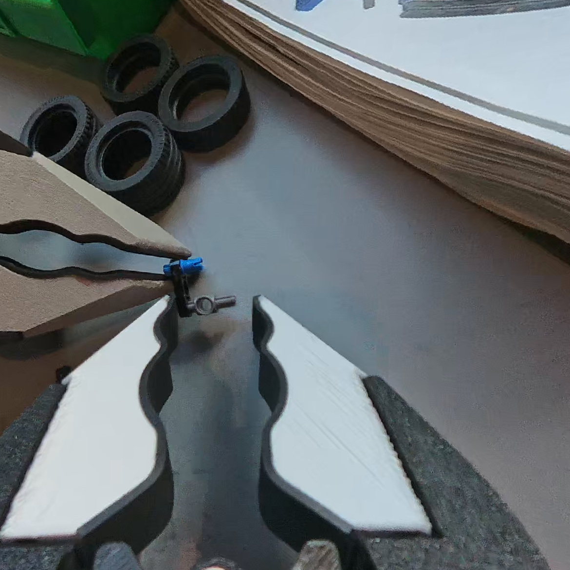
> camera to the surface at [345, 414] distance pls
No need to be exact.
3 in
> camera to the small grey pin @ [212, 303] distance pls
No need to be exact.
6 in
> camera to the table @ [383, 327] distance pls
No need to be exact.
6 in
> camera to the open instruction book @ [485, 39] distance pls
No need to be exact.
6 in
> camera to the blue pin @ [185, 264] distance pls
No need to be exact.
6 in
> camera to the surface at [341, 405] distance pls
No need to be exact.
3 in
